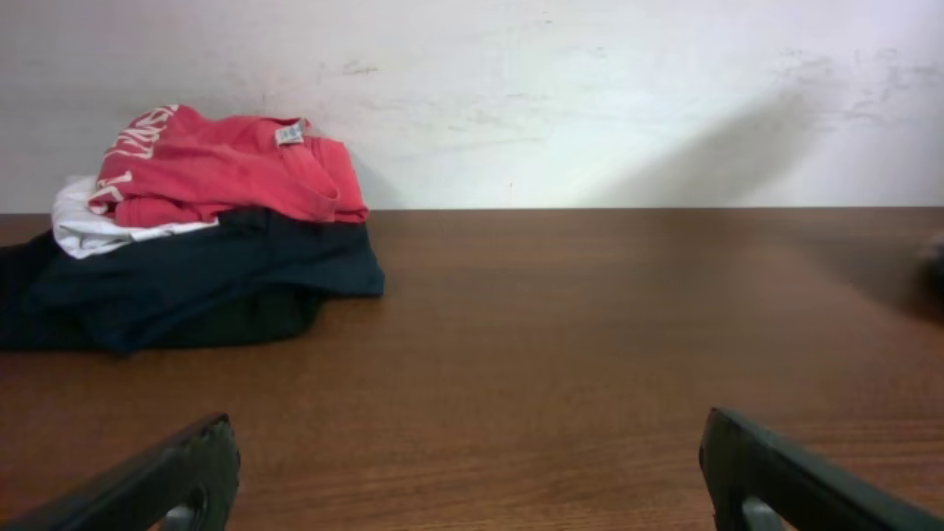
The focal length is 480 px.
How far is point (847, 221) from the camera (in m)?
0.66
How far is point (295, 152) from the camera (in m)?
0.42
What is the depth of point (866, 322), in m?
0.45
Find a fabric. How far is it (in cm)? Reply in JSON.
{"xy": [155, 286], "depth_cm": 34.9}
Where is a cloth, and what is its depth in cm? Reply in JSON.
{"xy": [192, 167], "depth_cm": 39.3}
